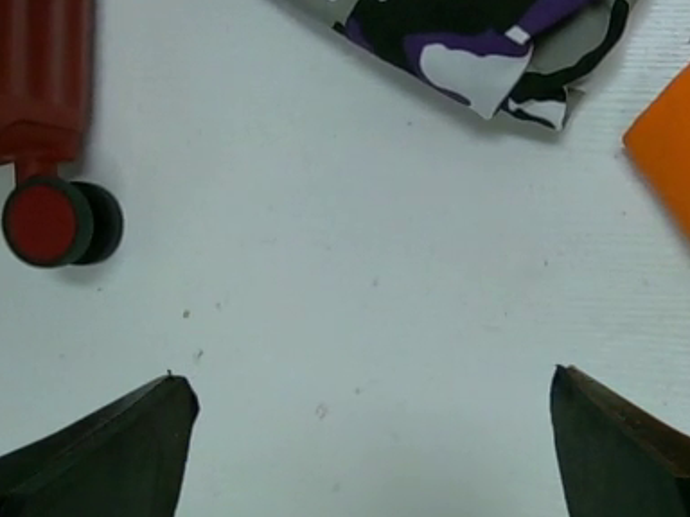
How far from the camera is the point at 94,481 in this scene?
10.3 centimetres

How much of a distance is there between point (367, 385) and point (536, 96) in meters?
0.183

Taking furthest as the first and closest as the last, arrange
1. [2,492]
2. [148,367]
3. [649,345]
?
1. [148,367]
2. [649,345]
3. [2,492]

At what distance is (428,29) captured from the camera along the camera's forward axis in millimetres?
343

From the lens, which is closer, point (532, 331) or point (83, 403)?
point (532, 331)

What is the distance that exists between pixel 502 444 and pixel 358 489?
0.091 m

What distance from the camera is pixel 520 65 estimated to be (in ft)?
1.061

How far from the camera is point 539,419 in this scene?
36.7 cm

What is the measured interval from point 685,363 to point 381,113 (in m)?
0.208

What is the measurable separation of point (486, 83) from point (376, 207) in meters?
0.100

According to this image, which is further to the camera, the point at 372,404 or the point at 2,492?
the point at 372,404

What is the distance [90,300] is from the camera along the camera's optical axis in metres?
0.485

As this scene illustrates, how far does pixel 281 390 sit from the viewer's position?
429mm

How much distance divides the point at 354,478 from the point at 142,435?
12.10 inches

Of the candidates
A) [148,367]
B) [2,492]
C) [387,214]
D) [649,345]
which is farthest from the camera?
[148,367]

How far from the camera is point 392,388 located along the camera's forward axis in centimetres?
40.0

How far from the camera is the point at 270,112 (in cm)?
42.9

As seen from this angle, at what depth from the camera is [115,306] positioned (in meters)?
0.476

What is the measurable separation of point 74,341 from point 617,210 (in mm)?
359

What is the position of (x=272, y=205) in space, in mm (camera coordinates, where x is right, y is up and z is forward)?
(-43, 31, 429)

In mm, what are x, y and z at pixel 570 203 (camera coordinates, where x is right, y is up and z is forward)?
(116, 28, 360)

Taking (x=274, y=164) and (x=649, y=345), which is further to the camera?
(x=274, y=164)

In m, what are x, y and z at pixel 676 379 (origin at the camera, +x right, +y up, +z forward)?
(0.165, -0.060, 0.340)
